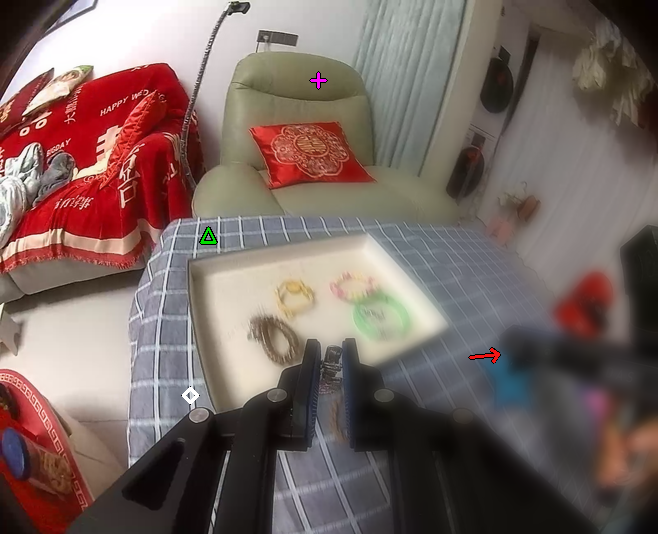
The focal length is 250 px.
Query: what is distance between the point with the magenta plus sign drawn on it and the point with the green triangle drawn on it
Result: 109.3cm
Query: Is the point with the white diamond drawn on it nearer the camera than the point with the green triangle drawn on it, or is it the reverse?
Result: the point with the white diamond drawn on it
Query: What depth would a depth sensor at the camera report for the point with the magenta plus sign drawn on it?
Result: 96.6cm
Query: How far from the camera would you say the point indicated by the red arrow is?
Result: 31.8cm
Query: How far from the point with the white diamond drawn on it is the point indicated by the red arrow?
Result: 41.3cm
